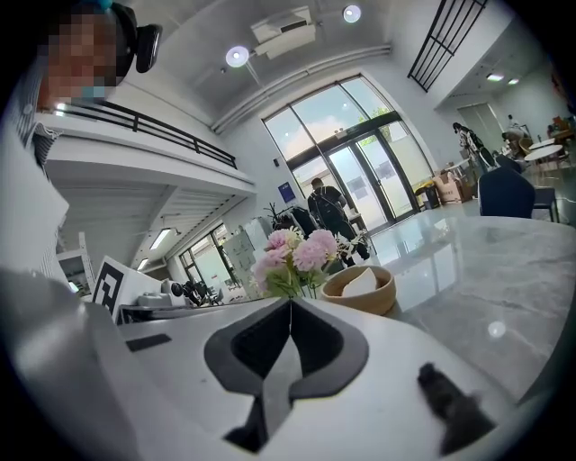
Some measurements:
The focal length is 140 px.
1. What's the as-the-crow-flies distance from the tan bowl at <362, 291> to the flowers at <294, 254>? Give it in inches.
approx 9.3in
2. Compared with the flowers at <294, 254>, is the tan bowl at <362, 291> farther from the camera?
Yep.
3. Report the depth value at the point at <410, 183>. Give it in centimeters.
Roughly 288.0cm.
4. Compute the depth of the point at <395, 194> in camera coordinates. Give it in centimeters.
That's 305.5cm.
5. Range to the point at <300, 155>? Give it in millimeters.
About 3526mm.
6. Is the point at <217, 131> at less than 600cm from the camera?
Yep.
